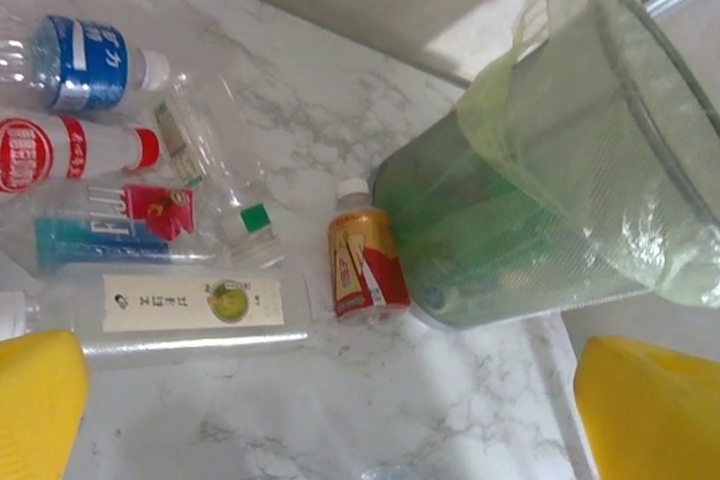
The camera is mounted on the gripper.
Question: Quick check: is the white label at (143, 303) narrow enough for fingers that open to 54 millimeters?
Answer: yes

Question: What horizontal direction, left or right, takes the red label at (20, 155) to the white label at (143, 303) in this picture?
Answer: right

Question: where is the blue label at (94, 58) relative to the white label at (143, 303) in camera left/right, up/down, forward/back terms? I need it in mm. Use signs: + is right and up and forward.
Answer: [-49, +157, +45]

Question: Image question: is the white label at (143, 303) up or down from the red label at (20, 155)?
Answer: down

